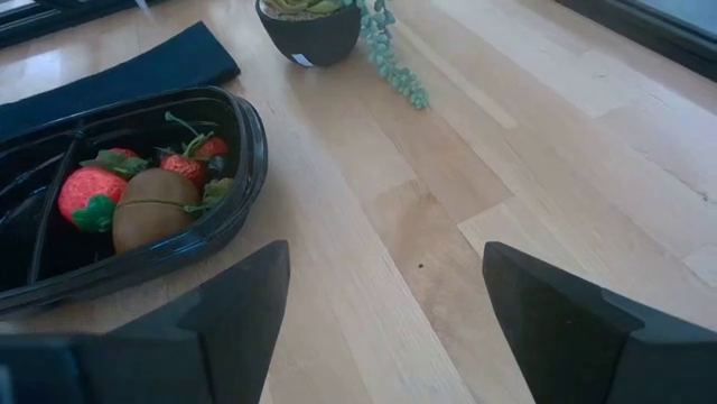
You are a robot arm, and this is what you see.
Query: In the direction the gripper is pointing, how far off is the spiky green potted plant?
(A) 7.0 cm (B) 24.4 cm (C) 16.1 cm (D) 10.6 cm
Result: (B) 24.4 cm
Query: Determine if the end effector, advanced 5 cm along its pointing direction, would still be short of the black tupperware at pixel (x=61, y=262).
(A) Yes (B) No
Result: (A) Yes
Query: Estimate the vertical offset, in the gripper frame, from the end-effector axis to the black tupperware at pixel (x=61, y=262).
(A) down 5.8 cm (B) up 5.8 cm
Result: (A) down 5.8 cm
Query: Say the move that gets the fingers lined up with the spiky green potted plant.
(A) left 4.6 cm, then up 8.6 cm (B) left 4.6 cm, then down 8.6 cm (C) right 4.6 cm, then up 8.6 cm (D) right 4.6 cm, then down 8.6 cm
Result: (A) left 4.6 cm, then up 8.6 cm
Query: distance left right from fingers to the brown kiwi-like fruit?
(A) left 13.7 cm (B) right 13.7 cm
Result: (A) left 13.7 cm
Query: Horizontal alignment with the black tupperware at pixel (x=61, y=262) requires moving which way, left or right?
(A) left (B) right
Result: (A) left
